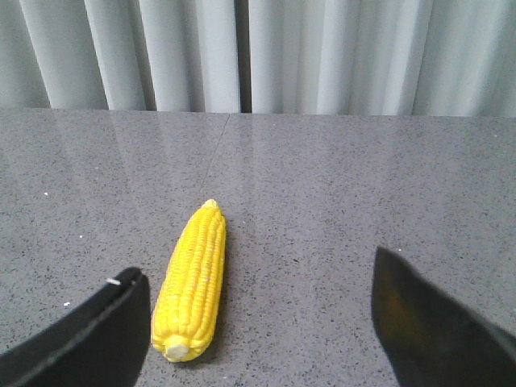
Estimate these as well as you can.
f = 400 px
Measure the width of the corn from the image.
(A) 46 mm
(B) 24 mm
(A) 46 mm
